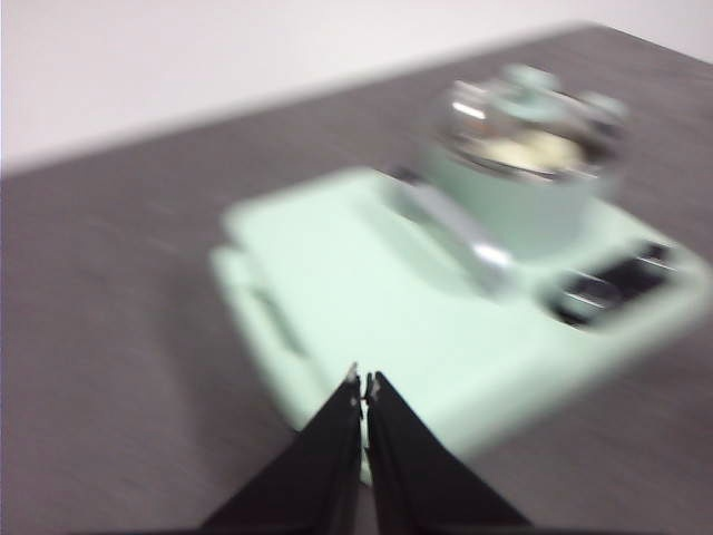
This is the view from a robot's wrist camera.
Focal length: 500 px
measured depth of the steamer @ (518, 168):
0.39 meters.
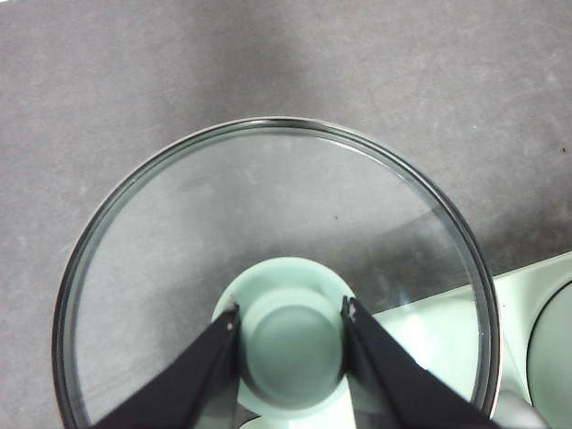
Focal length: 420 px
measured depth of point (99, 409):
0.33 meters.
